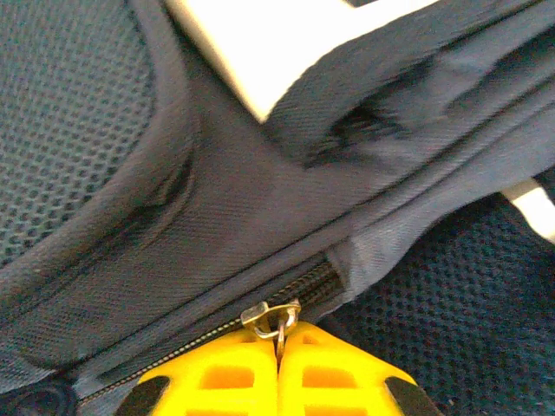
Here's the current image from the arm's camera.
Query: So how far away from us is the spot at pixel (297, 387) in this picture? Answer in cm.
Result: About 6.1 centimeters.
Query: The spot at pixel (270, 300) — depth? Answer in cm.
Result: About 8.7 centimeters.
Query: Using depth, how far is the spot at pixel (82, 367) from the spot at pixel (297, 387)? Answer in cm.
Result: About 5.4 centimeters.
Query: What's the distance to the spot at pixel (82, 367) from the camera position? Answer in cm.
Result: About 8.1 centimeters.
